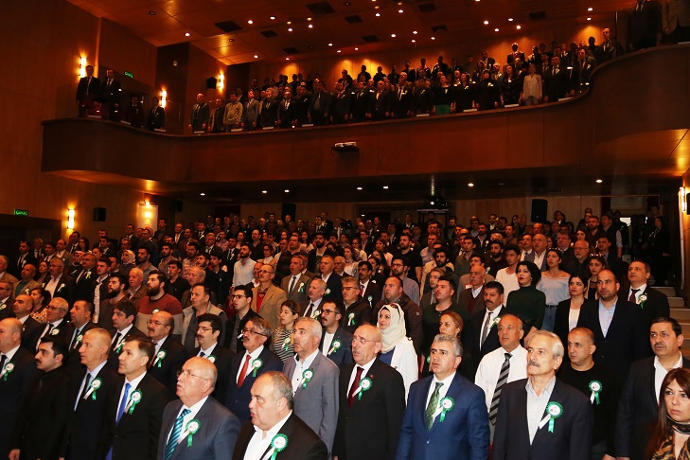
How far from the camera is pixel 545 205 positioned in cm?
1293

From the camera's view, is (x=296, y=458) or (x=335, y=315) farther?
(x=335, y=315)

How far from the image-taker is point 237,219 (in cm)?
1284

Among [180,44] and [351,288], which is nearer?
[351,288]

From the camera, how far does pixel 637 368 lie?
3448 millimetres

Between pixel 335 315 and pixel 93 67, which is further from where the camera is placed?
pixel 93 67

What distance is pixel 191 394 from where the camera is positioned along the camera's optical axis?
10.1ft

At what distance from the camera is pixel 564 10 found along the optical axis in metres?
14.8

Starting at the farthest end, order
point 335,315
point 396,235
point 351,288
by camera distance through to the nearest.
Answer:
1. point 396,235
2. point 351,288
3. point 335,315

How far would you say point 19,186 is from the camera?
42.3 feet

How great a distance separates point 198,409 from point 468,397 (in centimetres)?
140

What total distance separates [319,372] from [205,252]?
6.24 m

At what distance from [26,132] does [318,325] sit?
11.6 m

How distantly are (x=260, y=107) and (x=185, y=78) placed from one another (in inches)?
157

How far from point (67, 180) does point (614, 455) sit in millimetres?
13315

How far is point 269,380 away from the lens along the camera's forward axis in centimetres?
264

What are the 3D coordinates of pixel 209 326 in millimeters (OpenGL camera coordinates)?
(-977, -694, -4408)

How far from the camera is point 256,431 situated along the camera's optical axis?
271 cm

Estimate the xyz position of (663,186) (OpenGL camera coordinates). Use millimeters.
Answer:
(6118, 828, -11791)

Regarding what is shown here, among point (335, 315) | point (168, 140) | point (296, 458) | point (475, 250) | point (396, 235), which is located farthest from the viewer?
point (168, 140)

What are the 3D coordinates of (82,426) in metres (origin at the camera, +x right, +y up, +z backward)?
(-1.67, -1.25, -3.87)

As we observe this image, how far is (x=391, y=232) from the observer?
425 inches

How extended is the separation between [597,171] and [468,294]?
21.0 ft
